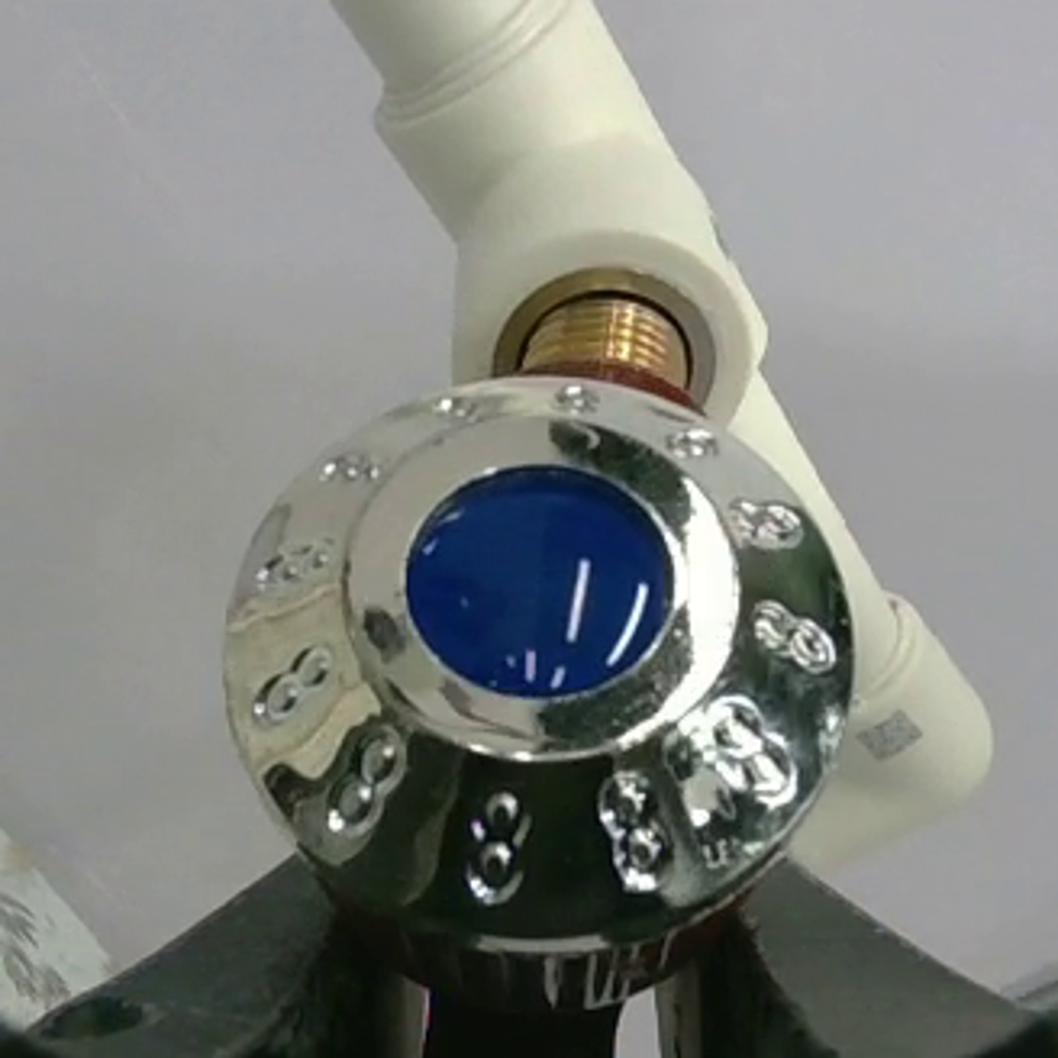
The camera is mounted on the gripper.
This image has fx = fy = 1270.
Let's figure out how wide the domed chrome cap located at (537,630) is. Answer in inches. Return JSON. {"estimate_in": 1.6}
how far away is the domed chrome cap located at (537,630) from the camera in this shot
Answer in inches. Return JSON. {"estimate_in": 3.1}
